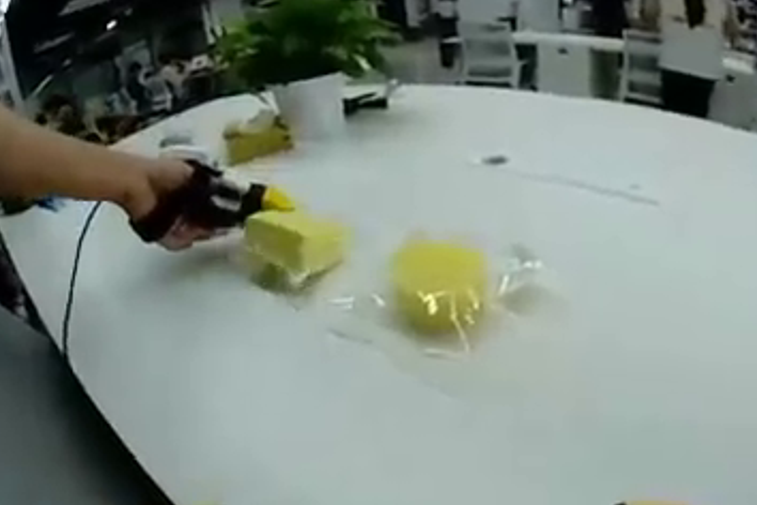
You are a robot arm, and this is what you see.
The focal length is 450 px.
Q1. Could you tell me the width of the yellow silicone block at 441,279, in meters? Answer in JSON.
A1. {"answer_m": 0.071}

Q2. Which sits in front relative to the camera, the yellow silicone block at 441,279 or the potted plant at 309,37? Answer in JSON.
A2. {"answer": "yellow silicone block"}

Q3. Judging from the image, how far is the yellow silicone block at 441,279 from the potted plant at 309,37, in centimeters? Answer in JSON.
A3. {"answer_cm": 66.5}

